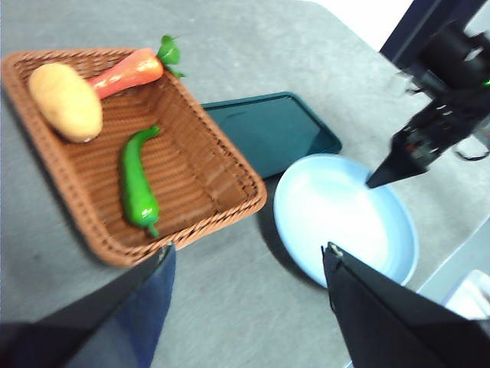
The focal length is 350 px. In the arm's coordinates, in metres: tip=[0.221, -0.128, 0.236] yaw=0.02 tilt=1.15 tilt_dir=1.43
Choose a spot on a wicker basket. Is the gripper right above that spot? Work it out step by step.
Wicker basket: pixel (223, 148)
Where the gripper would land: below the image
Offset right in the image: about 0.023 m
Offset up in the image: about 0.255 m
Image right, in the arm's axes = (cos(yaw), sin(yaw)) = (cos(0.02), sin(0.02)) = (1.000, 0.020)
Image up, in the arm's axes = (-sin(yaw), cos(yaw)) = (-0.020, 1.000)
Move = offset right * image right + offset up * image up = 0.023 * (1.000, 0.020) + 0.255 * (-0.020, 1.000) = (0.018, 0.255) m
Goal = tip + move = (0.221, -0.128) + (0.018, 0.255) = (0.239, 0.127) m
Distance to move = sqrt(0.018^2 + 0.255^2) = 0.256 m
Lined up (within 0.02 m)? 0.256 >= 0.02, so no
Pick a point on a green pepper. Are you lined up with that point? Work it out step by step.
Green pepper: pixel (136, 185)
Where the gripper would land: below the image
Offset right in the image: about -0.062 m
Offset up in the image: about 0.179 m
Image right, in the arm's axes = (cos(yaw), sin(yaw)) = (cos(0.02), sin(0.02)) = (1.000, 0.020)
Image up, in the arm's axes = (-sin(yaw), cos(yaw)) = (-0.020, 1.000)
Move = offset right * image right + offset up * image up = -0.062 * (1.000, 0.020) + 0.179 * (-0.020, 1.000) = (-0.066, 0.178) m
Goal = tip + move = (0.221, -0.128) + (-0.066, 0.178) = (0.155, 0.050) m
Distance to move = sqrt((-0.066)^2 + 0.178^2) = 0.190 m
Lined up (within 0.02 m)? 0.190 >= 0.02, so no
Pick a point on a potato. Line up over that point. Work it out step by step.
Potato: pixel (65, 100)
Where the gripper would land: below the image
Offset right in the image: about -0.151 m
Offset up in the image: about 0.241 m
Image right, in the arm's axes = (cos(yaw), sin(yaw)) = (cos(0.02), sin(0.02)) = (1.000, 0.020)
Image up, in the arm's axes = (-sin(yaw), cos(yaw)) = (-0.020, 1.000)
Move = offset right * image right + offset up * image up = -0.151 * (1.000, 0.020) + 0.241 * (-0.020, 1.000) = (-0.156, 0.238) m
Goal = tip + move = (0.221, -0.128) + (-0.156, 0.238) = (0.065, 0.110) m
Distance to move = sqrt((-0.156)^2 + 0.238^2) = 0.285 m
Lined up already (within 0.02 m)? 0.285 >= 0.02, so no
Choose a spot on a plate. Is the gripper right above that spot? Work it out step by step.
Plate: pixel (344, 218)
Where the gripper would land: below the image
Offset right in the image: about 0.217 m
Offset up in the image: about 0.233 m
Image right, in the arm's axes = (cos(yaw), sin(yaw)) = (cos(0.02), sin(0.02)) = (1.000, 0.020)
Image up, in the arm's axes = (-sin(yaw), cos(yaw)) = (-0.020, 1.000)
Move = offset right * image right + offset up * image up = 0.217 * (1.000, 0.020) + 0.233 * (-0.020, 1.000) = (0.212, 0.237) m
Goal = tip + move = (0.221, -0.128) + (0.212, 0.237) = (0.433, 0.109) m
Distance to move = sqrt(0.212^2 + 0.237^2) = 0.318 m
Lined up (within 0.02 m)? 0.318 >= 0.02, so no
